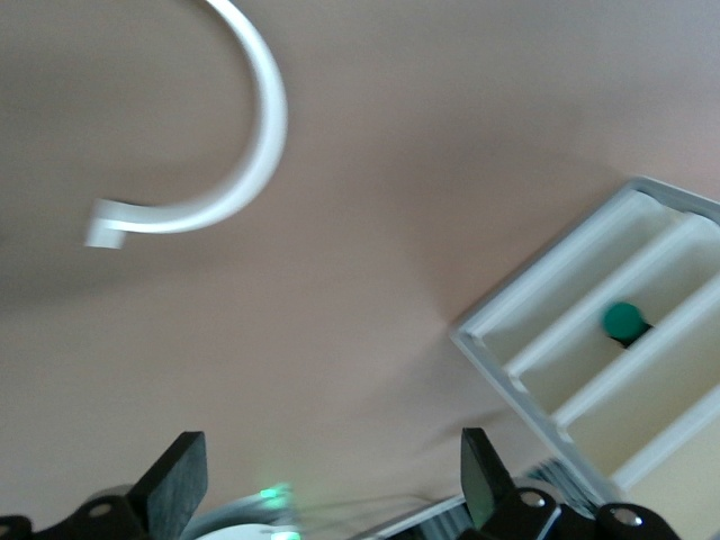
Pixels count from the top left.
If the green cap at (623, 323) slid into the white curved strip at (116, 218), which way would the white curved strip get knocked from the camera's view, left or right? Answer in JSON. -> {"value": "left"}
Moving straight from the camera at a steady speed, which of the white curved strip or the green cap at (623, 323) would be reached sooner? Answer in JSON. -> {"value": "the white curved strip"}
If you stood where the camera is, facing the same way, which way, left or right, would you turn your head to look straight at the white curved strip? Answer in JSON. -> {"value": "left"}
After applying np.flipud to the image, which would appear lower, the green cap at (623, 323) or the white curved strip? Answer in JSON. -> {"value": "the white curved strip"}
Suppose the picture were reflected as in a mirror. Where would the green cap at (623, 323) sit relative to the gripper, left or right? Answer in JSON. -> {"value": "left"}
